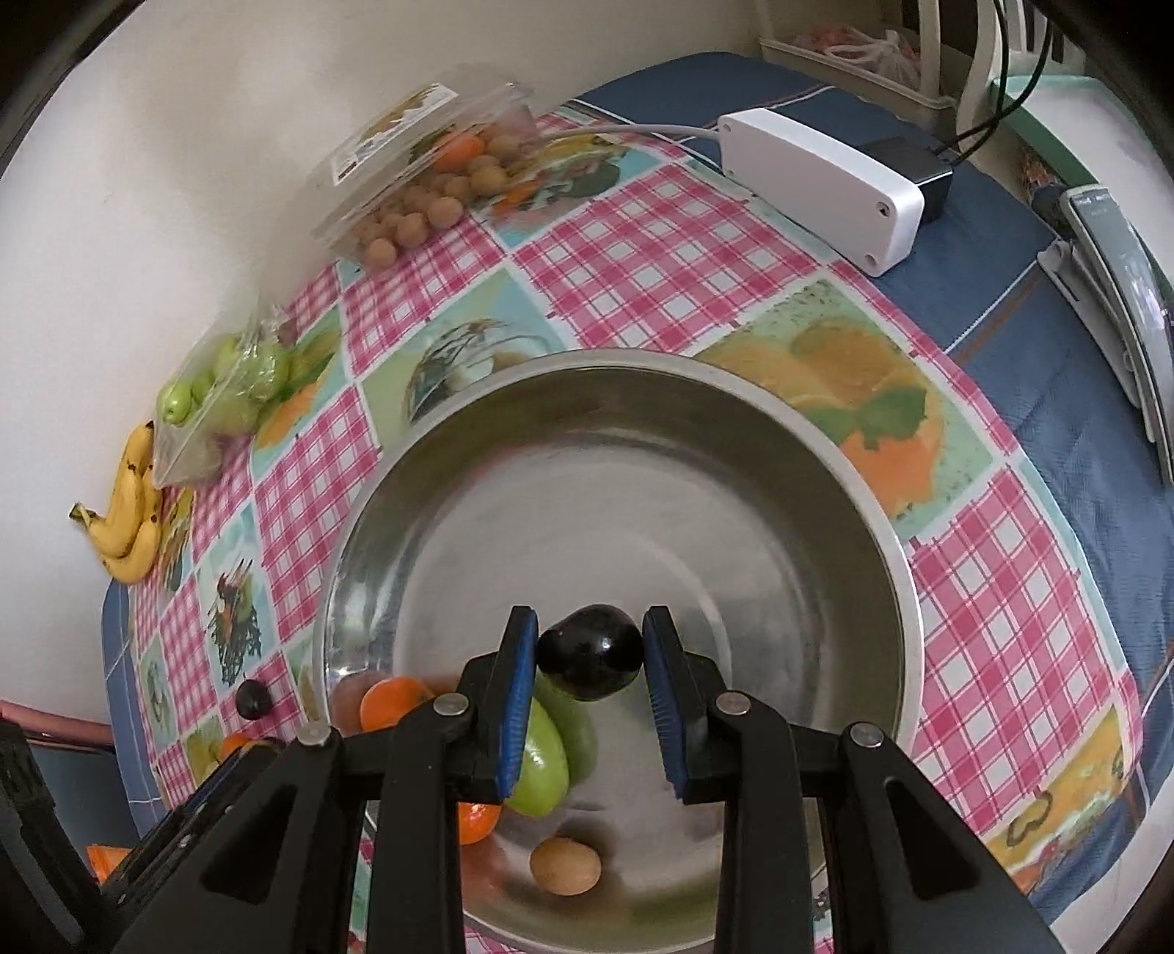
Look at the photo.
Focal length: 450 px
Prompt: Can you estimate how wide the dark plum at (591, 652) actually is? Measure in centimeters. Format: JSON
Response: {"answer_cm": 2.6}

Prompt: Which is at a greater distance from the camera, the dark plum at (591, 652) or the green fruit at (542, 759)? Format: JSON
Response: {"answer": "green fruit"}

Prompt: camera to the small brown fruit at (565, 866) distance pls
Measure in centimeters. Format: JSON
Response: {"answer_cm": 12.1}

